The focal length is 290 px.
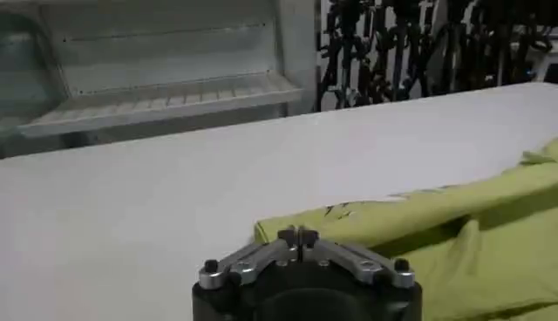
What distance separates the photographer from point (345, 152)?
435mm

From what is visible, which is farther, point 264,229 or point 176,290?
point 264,229

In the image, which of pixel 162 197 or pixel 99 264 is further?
pixel 162 197

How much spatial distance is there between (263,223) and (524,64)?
1.568 meters

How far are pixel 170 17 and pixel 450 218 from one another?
1252 mm

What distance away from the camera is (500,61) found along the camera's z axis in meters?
1.327

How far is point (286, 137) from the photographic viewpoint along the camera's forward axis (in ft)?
1.634

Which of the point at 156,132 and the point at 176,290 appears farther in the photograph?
the point at 156,132

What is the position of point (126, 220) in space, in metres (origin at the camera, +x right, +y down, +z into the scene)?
(-0.171, 0.063, 0.319)

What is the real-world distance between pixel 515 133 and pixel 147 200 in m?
0.559

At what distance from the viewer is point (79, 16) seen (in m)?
1.078

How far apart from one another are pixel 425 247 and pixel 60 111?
3.926 feet

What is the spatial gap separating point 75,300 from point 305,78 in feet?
2.984

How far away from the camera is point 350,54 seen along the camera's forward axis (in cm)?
111.5

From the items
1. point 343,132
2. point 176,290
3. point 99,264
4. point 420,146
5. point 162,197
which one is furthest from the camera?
point 343,132

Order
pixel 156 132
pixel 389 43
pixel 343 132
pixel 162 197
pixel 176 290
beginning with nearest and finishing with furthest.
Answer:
pixel 176 290, pixel 162 197, pixel 343 132, pixel 389 43, pixel 156 132

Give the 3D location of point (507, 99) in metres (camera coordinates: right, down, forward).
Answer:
(0.489, -0.138, 0.611)

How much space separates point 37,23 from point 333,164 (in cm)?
125.9

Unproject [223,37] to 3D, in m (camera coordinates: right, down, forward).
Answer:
(-0.242, -0.543, 1.234)

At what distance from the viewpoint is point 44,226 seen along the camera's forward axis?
0.318 metres

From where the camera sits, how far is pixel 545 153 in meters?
0.388

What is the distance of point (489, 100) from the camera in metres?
0.612

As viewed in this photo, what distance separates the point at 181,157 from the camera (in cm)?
45.3
